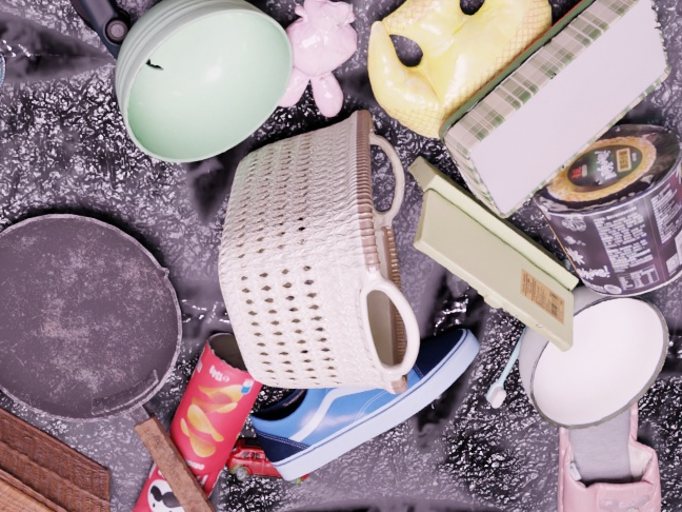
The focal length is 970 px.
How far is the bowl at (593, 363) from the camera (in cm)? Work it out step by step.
Edge pixels: (519, 359), (665, 358)
True span parallel to the image plane ≈ 14.6 cm
Span in pixels = √((665 − 519)² + (359 − 358)²) = 146 px
Depth = focal length × true span / span in pixels = 970 × 14.6 / 146 = 97.0 cm
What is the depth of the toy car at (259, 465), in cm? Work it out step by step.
Edge pixels: (236, 440), (299, 483)
True span parallel to the image plane ≈ 8.0 cm
Span in pixels = √((299 − 236)² + (483 − 440)²) = 76 px
Depth = focal length × true span / span in pixels = 970 × 8.0 / 76 = 102.1 cm
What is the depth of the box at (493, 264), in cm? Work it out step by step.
Edge pixels: (408, 170), (572, 294)
True span parallel to the image plane ≈ 18.7 cm
Span in pixels = √((572 − 408)² + (294 − 170)²) = 206 px
Depth = focal length × true span / span in pixels = 970 × 18.7 / 206 = 88.1 cm
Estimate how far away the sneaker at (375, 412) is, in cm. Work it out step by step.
Edge pixels: (263, 451), (479, 349)
True span parallel to the image plane ≈ 23.7 cm
Span in pixels = √((479 − 263)² + (451 − 349)²) = 239 px
Depth = focal length × true span / span in pixels = 970 × 23.7 / 239 = 96.2 cm
